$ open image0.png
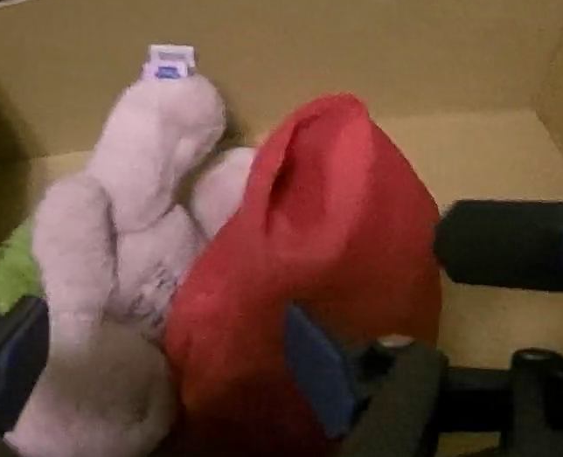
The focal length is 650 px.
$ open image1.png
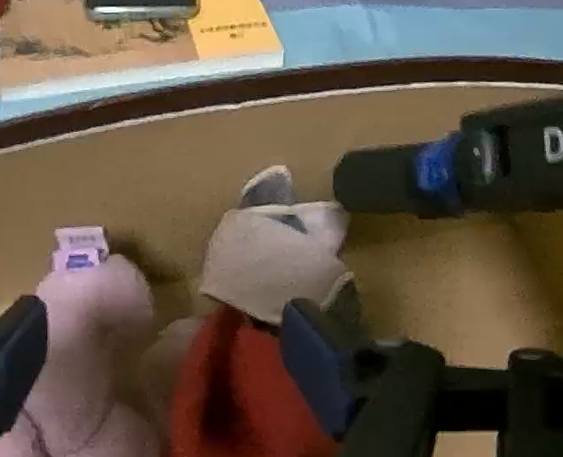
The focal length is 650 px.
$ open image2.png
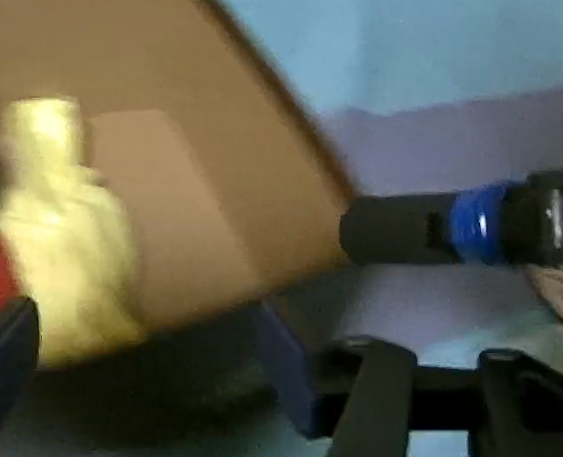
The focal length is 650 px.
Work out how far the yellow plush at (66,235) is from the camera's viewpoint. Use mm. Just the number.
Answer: 267
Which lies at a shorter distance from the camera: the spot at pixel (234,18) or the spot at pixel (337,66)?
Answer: spot at pixel (234,18)
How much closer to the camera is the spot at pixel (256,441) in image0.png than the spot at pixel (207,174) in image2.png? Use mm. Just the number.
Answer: 166
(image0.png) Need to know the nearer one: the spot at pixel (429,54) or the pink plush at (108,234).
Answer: pink plush at (108,234)
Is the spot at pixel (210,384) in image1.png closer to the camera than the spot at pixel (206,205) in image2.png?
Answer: yes
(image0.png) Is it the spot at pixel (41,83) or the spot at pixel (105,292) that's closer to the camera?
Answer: spot at pixel (105,292)
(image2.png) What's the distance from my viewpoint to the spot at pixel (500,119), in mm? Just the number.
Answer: 457
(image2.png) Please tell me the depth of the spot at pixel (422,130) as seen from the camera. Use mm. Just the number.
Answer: 429
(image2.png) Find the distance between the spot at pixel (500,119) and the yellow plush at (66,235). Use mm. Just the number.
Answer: 327
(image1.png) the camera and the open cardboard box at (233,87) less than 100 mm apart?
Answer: no
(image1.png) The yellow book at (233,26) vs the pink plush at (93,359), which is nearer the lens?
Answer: pink plush
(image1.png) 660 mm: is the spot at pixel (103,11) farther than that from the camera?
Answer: no
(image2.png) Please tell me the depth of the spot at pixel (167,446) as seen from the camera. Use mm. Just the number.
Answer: 267
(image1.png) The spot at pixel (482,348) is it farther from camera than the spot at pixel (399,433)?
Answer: yes
